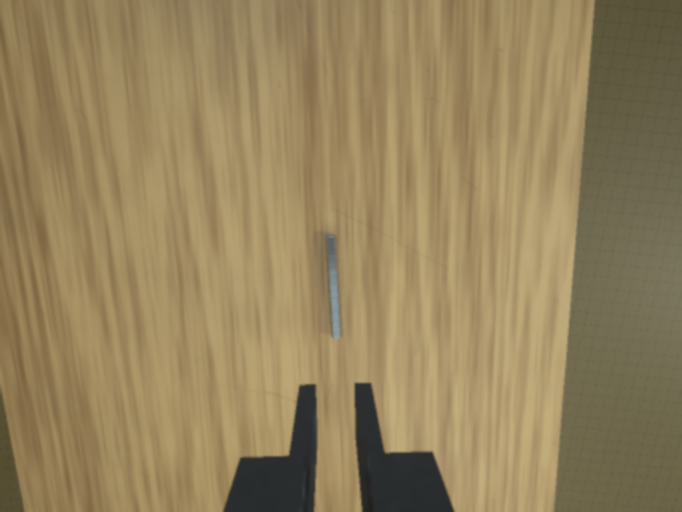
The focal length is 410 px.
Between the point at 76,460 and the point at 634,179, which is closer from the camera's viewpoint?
the point at 634,179

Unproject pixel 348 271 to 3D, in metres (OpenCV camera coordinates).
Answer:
(0.005, 0.011, 0.296)

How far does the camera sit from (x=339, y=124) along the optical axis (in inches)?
10.90

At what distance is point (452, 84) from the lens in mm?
271

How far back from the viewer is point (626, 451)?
0.319 m

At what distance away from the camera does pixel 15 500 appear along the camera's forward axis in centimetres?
33.6

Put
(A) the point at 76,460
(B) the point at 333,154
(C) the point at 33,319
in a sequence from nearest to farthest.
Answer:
1. (B) the point at 333,154
2. (C) the point at 33,319
3. (A) the point at 76,460

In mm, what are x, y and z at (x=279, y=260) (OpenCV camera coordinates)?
(-44, 3, 295)

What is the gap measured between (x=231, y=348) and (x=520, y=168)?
0.241 m

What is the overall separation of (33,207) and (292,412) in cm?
23.6

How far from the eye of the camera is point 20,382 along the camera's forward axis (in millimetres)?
315

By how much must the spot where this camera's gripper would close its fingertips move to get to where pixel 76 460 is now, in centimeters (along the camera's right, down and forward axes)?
(-20.7, 10.6, 17.7)

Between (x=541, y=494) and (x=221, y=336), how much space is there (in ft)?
0.912

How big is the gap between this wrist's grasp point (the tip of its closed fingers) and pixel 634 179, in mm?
263

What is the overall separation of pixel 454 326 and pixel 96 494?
0.314 metres

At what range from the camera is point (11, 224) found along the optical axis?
293 millimetres

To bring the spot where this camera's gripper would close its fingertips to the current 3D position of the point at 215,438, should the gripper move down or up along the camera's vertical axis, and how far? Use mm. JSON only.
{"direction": "down", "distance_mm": 86}

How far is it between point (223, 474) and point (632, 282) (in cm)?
33.9

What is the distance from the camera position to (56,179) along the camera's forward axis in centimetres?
28.6

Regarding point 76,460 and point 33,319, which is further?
point 76,460

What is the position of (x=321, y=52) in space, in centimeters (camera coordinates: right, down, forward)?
(-1.3, -13.2, 26.9)

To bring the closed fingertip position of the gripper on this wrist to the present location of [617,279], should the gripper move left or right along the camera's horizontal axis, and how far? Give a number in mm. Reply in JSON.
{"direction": "right", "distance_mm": 198}

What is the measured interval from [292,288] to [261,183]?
0.077 m

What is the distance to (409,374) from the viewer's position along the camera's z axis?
30.9 cm

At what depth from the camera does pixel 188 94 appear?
0.901ft

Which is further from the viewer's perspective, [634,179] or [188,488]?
[188,488]

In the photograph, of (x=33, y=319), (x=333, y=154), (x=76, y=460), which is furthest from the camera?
(x=76, y=460)
